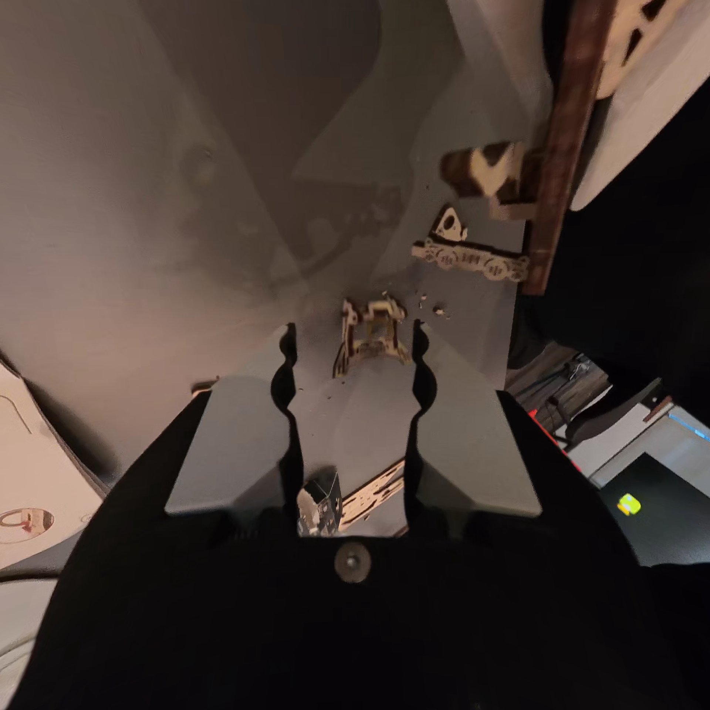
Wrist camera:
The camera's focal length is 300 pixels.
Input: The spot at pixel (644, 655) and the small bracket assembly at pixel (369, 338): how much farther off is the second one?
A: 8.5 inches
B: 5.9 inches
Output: B: 5.9 inches
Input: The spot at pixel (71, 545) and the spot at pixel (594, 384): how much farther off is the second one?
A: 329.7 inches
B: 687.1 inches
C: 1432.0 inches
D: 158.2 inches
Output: D: 158.2 inches
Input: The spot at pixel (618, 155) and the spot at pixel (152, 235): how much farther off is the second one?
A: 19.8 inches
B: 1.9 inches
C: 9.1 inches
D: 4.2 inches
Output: B: 1.9 inches
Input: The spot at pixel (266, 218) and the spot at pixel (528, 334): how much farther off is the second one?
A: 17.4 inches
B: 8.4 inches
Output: B: 8.4 inches
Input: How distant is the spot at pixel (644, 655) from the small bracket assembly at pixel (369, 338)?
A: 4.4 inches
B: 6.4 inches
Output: B: 6.4 inches
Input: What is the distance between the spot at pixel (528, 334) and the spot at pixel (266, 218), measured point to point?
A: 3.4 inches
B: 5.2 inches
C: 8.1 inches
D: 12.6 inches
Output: D: 12.6 inches
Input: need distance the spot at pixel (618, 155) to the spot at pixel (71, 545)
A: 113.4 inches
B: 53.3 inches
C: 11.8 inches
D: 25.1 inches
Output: C: 11.8 inches
